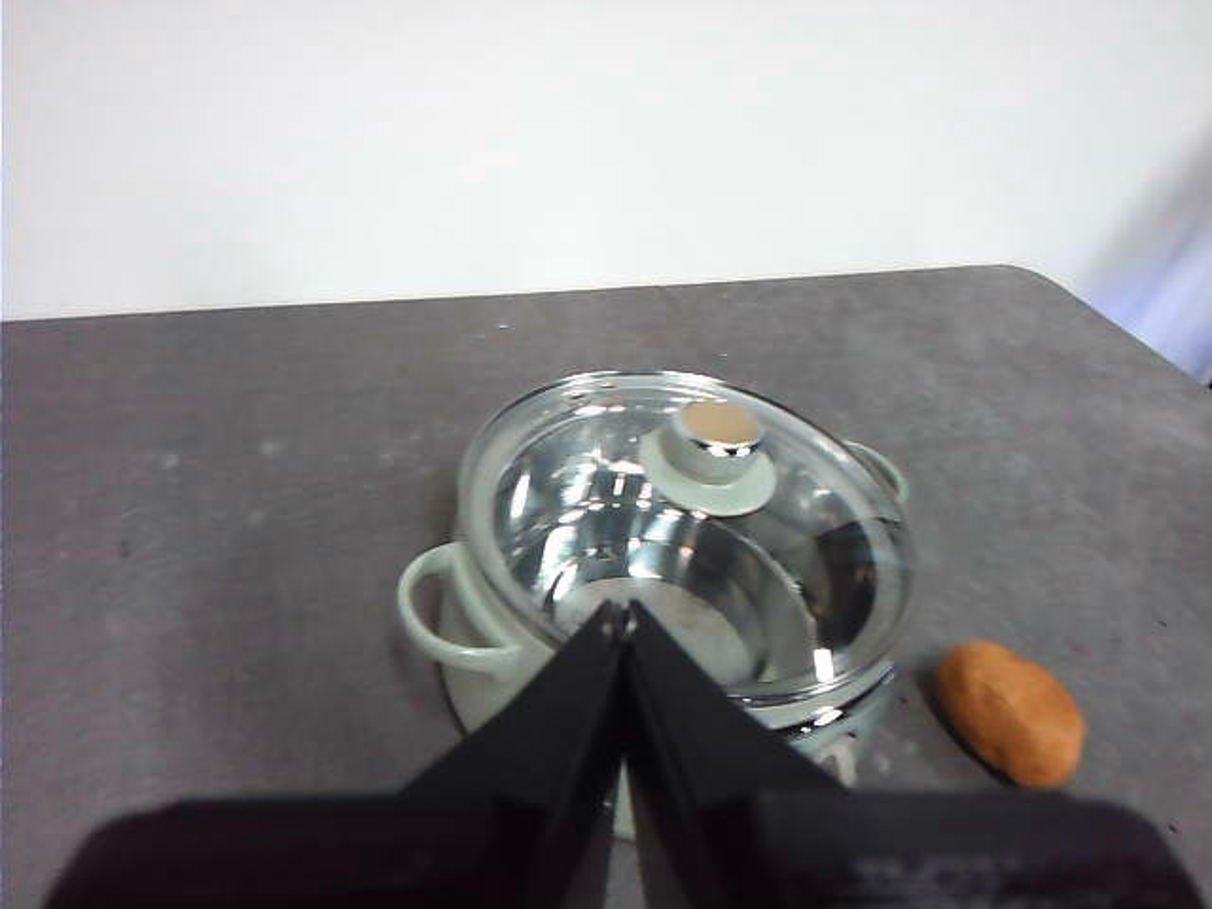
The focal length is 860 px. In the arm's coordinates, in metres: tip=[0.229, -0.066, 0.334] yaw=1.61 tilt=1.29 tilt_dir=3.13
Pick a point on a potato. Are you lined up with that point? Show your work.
Potato: pixel (1012, 709)
Spot straight below the gripper: below the picture
Error right in the picture ~ 0.273 m
Error up in the picture ~ 0.220 m
Picture right, in the arm's axes = (cos(yaw), sin(yaw)) = (cos(1.61), sin(1.61)) = (-0.039, 0.999)
Picture up, in the arm's axes = (-sin(yaw), cos(yaw)) = (-0.999, -0.039)
Move = error right * picture right + error up * picture up = 0.273 * (-0.039, 0.999) + 0.220 * (-0.999, -0.039) = (-0.230, 0.264) m
New position = tip + move = (0.229, -0.066) + (-0.230, 0.264) = (-0.001, 0.198) m
Distance to move = sqrt((-0.230)**2 + 0.264**2) = 0.350 m
Lined up (within 0.02 m)? 0.350 >= 0.02, so no
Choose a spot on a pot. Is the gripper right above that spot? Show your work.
Pot: pixel (663, 569)
Spot straight below the gripper: below the picture
Error right in the picture ~ 0.077 m
Error up in the picture ~ 0.319 m
Picture right, in the arm's axes = (cos(yaw), sin(yaw)) = (cos(1.61), sin(1.61)) = (-0.039, 0.999)
Picture up, in the arm's axes = (-sin(yaw), cos(yaw)) = (-0.999, -0.039)
Move = error right * picture right + error up * picture up = 0.077 * (-0.039, 0.999) + 0.319 * (-0.999, -0.039) = (-0.322, 0.064) m
New position = tip + move = (0.229, -0.066) + (-0.322, 0.064) = (-0.093, -0.002) m
Distance to move = sqrt((-0.322)**2 + 0.064**2) = 0.328 m
Lined up (within 0.02 m)? 0.328 >= 0.02, so no
